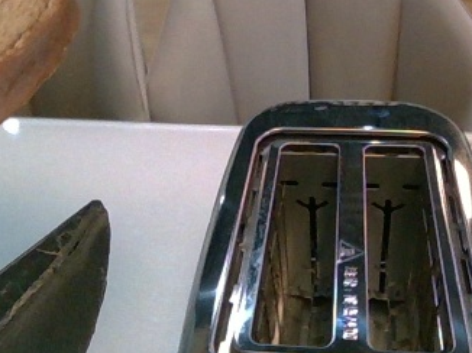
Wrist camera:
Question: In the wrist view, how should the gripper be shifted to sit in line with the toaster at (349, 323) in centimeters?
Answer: 1.5 centimetres to the right, then 14.6 centimetres down

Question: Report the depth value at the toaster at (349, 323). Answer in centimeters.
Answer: 25.6 centimetres

